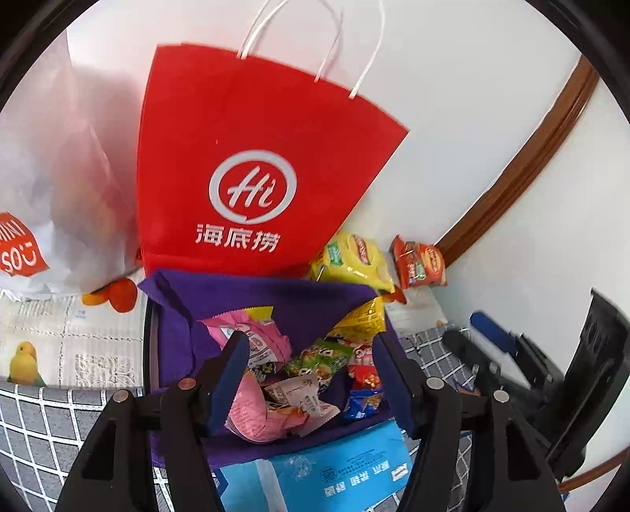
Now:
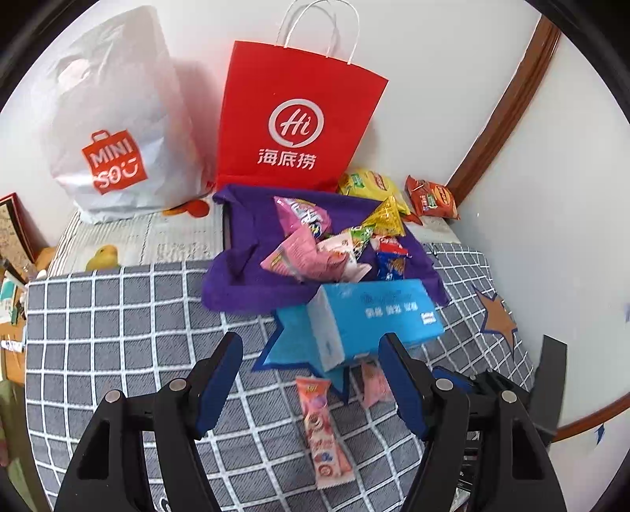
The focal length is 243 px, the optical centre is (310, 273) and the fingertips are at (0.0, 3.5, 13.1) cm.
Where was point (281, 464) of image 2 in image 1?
out of view
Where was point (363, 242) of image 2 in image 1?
[333, 371]
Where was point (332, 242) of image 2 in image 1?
[290, 383]
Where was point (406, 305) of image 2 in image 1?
[375, 467]
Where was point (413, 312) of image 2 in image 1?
[383, 473]
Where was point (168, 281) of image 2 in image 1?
[89, 418]
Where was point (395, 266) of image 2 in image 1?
[370, 401]
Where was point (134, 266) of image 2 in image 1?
[53, 387]
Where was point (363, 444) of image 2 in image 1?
out of view
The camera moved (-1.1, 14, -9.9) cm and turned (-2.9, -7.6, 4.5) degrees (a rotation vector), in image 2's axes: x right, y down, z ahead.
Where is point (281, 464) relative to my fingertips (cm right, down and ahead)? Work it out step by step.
Match in image 1: out of view, so can't triangulate
Depth ≈ 17.6 cm
Right of the camera ≈ -2.7 cm
Down from the camera ≈ 18.1 cm
Offset = (right, down, depth) − fingertips = (-2.7, 18.1, 17.6) − (0.0, 3.5, 13.1) = (-2.7, 14.6, 4.5) cm
Is that point where the fingertips would close? no
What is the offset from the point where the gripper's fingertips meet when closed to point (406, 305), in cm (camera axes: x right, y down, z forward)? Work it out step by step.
Match in image 1: (375, 467)
Lens distortion: too large to triangulate
Depth ≈ 27.5 cm
Right of the camera ≈ 11.5 cm
Down from the camera ≈ 3.8 cm
Offset = (right, down, depth) − fingertips = (11.5, 3.8, 27.5) − (0.0, 3.5, 13.1) = (11.5, 0.3, 14.4) cm
Is that point where the fingertips would close? no
